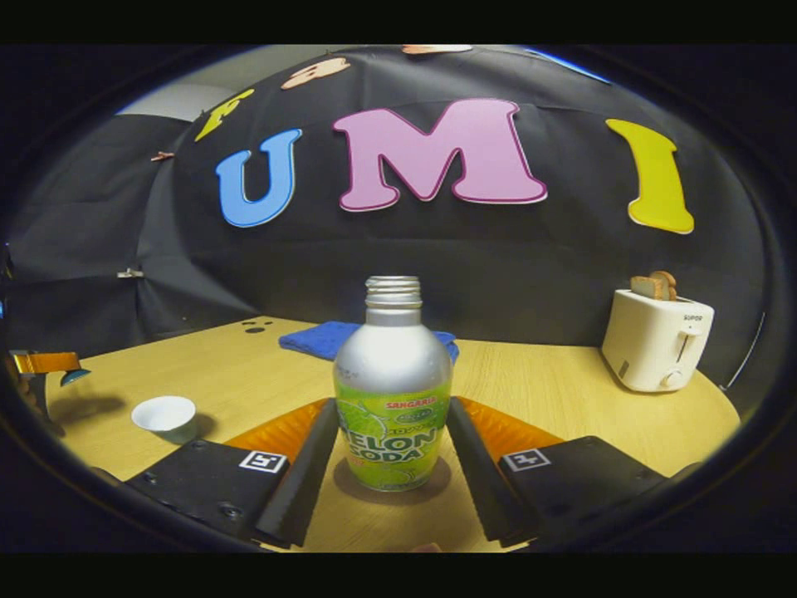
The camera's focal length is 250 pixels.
**The bottle — how wide is it in reality? A rough figure will do.**
57 mm

**Give me the range from the camera to the bottle. A rough figure will do.**
112 mm

